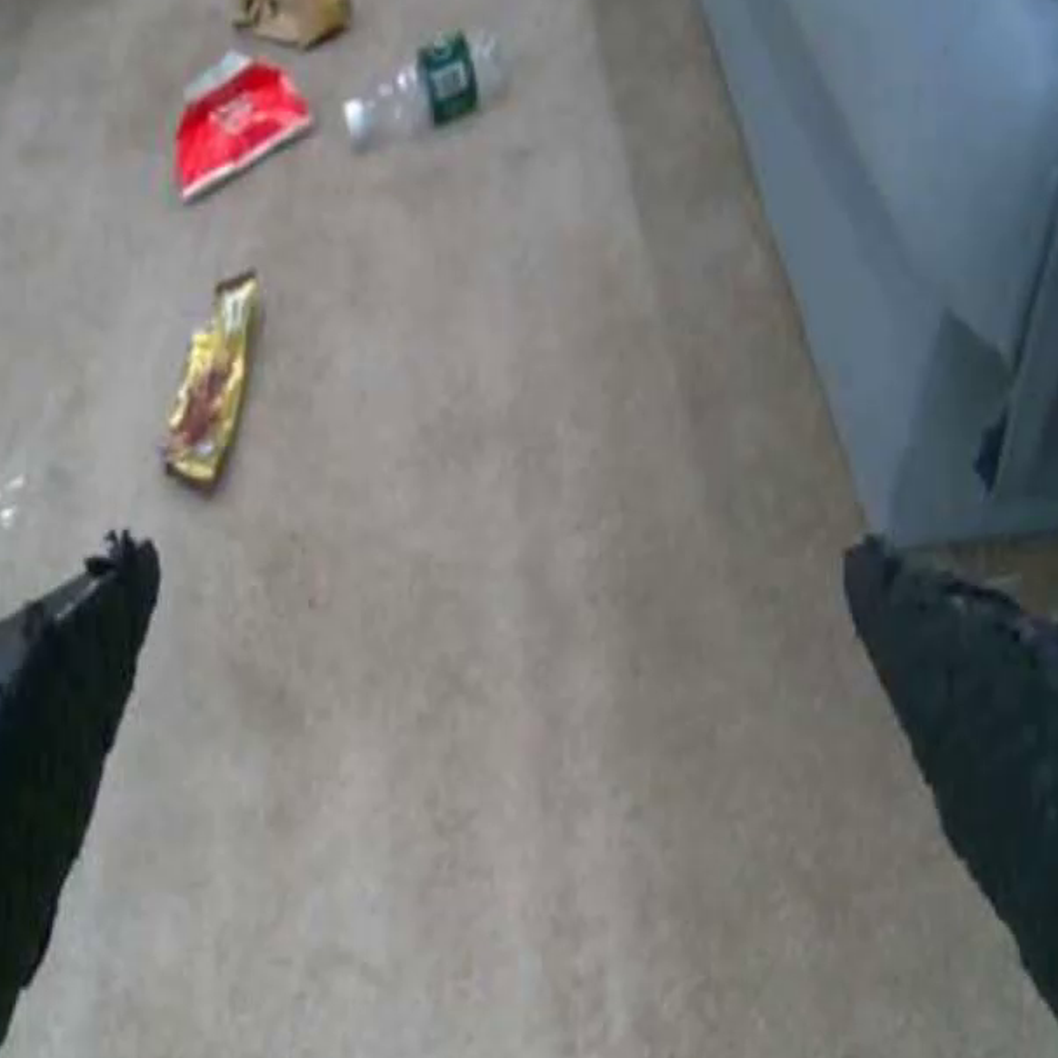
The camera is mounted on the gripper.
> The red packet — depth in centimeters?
97.8
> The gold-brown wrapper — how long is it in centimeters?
19.4
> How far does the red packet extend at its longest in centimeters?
14.8
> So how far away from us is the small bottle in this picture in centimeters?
92.4
